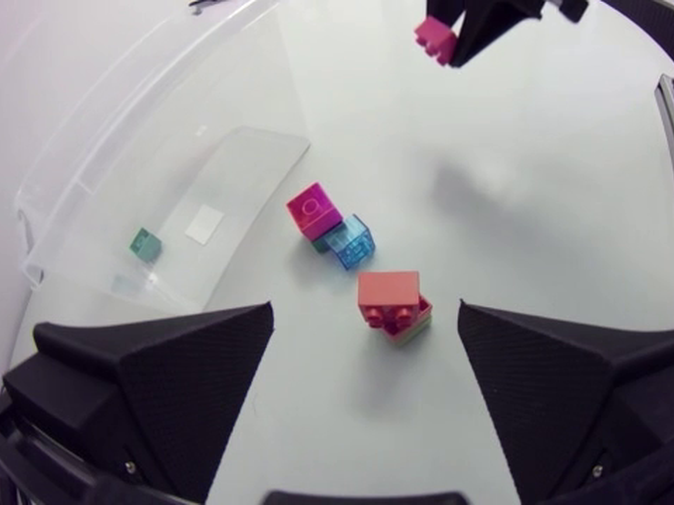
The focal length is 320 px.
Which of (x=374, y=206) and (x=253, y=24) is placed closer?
(x=253, y=24)

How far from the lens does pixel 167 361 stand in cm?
6.0

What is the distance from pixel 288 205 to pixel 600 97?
0.39 metres

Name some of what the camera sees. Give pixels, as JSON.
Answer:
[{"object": "clear blue brick", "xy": [351, 243]}]

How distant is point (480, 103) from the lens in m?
0.30

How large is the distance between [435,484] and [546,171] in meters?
0.28

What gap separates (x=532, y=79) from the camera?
0.972ft

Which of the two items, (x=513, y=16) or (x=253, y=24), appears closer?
(x=513, y=16)

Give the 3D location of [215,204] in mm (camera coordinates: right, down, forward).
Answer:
(-135, -51, 332)

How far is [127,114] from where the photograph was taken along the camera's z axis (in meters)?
0.14

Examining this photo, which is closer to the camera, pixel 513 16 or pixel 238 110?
pixel 513 16

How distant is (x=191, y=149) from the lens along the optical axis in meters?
0.21

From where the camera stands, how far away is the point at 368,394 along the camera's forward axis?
0.701 feet

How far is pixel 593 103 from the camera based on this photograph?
0.847 ft

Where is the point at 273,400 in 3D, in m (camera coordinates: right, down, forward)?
(-0.052, 0.117, 0.229)

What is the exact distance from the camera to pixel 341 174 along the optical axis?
0.30 meters

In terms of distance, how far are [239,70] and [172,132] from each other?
0.07 meters

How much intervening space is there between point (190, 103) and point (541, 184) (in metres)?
0.29
